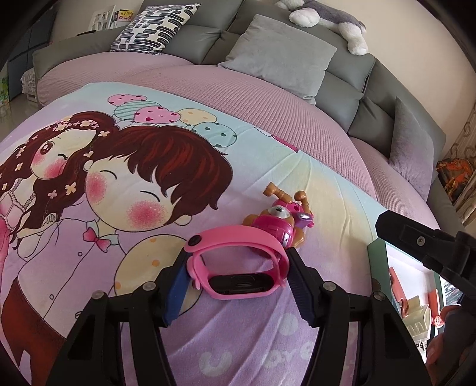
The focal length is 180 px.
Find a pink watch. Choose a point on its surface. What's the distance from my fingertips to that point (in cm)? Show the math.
Where the fingertips would meet: at (236, 252), depth: about 13.1 cm
Pink watch: at (242, 286), depth: about 11.1 cm
Ahead = object depth - fingertip depth = 11.1 - 13.1 = -2.0 cm
Right of the fingertips: about 0.3 cm
Down from the fingertips: about 1.8 cm
Distance = sqrt(ahead^2 + right^2 + down^2) = sqrt((-2.0)^2 + 0.3^2 + 1.8^2) = 2.7 cm
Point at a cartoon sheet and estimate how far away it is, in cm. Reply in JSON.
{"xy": [118, 172], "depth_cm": 13.6}
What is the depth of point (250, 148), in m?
0.225
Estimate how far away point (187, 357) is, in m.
0.079
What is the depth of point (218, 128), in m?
0.230
